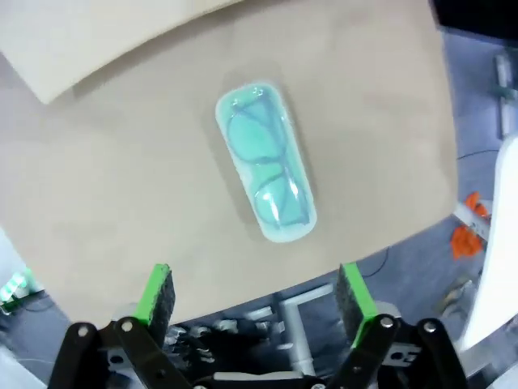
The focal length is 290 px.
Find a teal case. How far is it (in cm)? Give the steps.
Pixel: (256, 127)
Endpoints: (238, 175), (298, 151)
Apparent span = √((298 - 238)² + (175 - 151)²) = 65 px
True span ≈ 6.0 cm
Depth = focal length × true span / apparent span = 290 × 6.0 / 65 = 26.8 cm
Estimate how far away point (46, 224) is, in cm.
29.4
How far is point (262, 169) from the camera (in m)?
0.271
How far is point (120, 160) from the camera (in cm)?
27.5
